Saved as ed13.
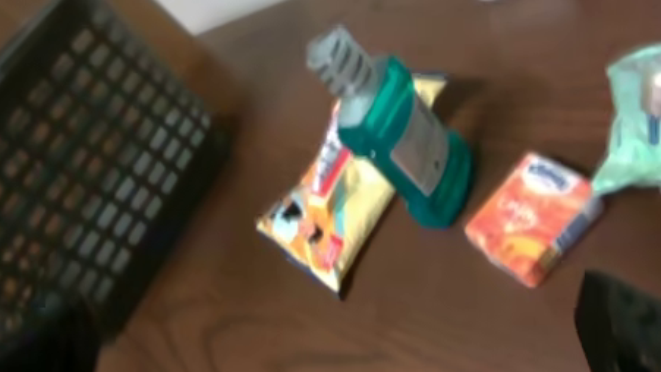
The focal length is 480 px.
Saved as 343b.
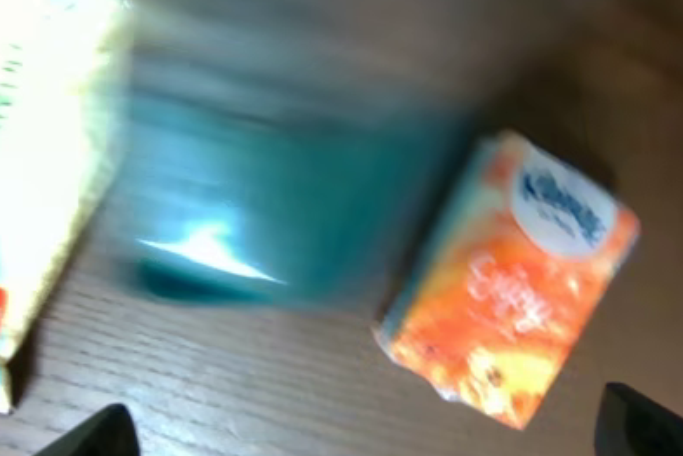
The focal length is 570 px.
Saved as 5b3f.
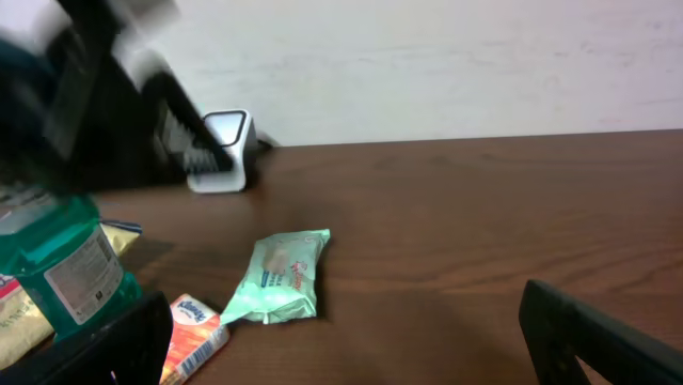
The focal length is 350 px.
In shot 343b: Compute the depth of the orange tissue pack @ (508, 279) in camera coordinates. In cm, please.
17 cm

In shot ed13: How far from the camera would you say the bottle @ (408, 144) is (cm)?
32 cm

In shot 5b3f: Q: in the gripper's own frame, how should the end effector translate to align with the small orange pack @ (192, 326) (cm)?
Left: 12 cm, then down: 14 cm

